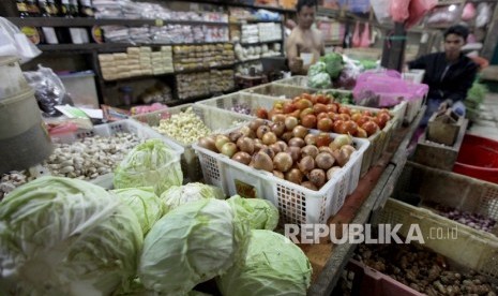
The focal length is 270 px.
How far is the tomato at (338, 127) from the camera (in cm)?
161.5
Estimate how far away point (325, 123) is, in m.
1.627
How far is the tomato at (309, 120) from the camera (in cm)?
169.6
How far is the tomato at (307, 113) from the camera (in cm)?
177.9
